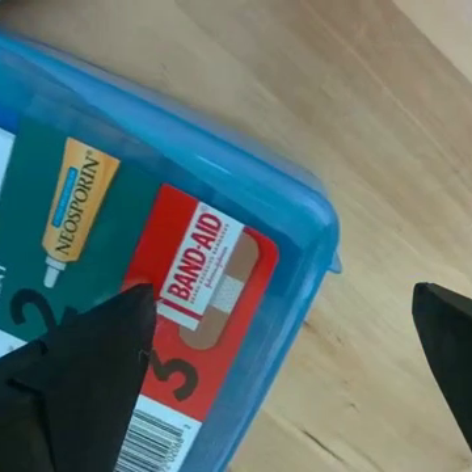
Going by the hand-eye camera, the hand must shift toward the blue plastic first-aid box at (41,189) up.
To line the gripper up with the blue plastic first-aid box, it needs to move 6.5 cm to the left.
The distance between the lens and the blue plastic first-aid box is 10.8 cm.
